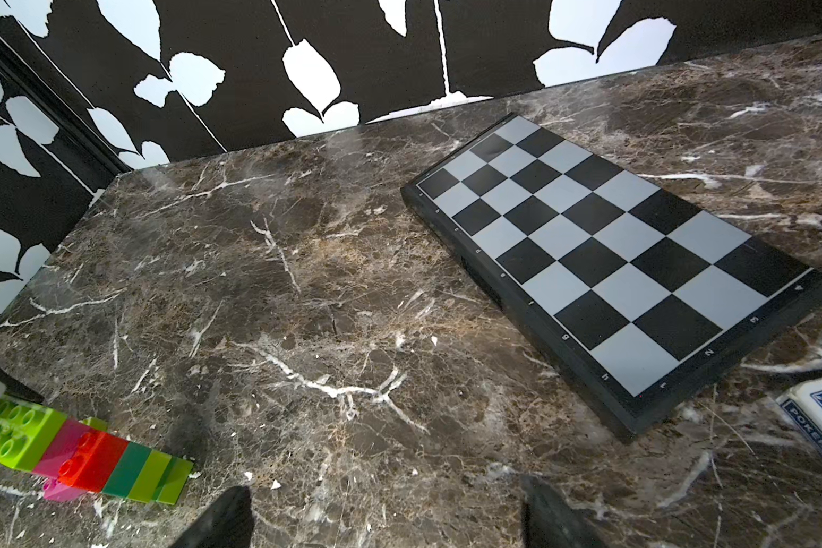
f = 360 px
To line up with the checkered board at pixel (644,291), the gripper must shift right.
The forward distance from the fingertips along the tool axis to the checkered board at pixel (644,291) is 15.0 centimetres.
